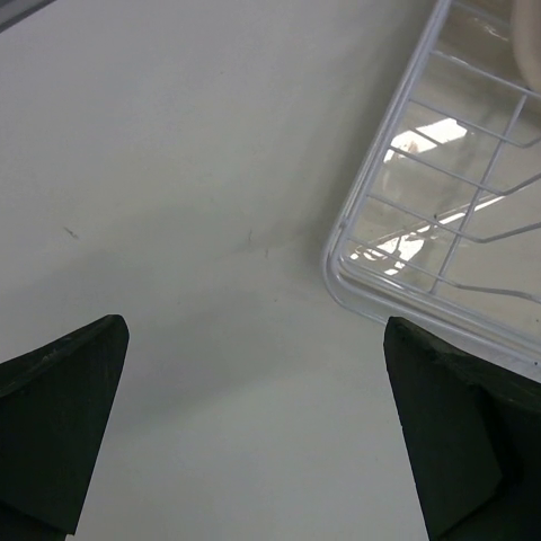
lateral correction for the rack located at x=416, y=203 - right 104 millimetres
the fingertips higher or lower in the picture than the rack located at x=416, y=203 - lower
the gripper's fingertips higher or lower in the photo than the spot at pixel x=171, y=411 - higher
